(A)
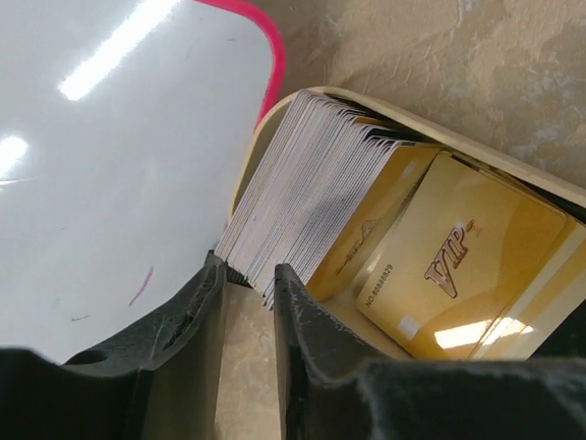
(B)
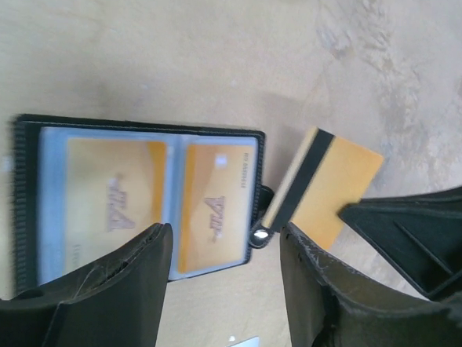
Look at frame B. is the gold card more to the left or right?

left

